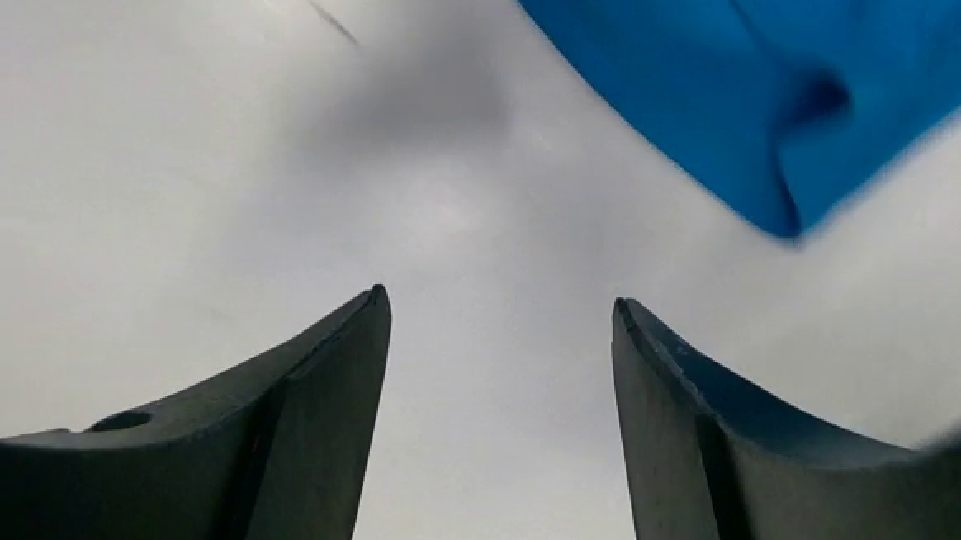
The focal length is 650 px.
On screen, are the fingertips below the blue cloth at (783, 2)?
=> Yes
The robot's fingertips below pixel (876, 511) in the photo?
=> No
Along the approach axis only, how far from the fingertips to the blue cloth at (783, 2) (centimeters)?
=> About 12.2 cm
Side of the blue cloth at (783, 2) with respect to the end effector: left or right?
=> Right
